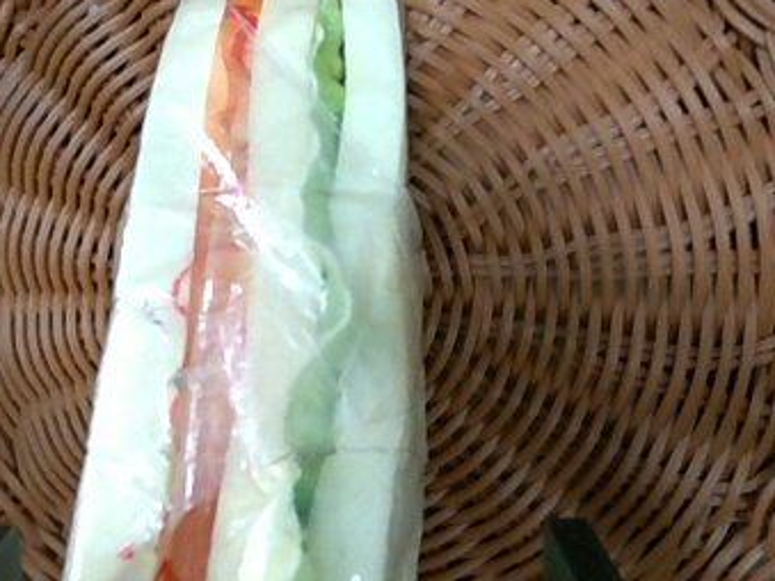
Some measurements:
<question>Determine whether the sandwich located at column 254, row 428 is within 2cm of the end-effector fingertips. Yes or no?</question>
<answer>No.</answer>
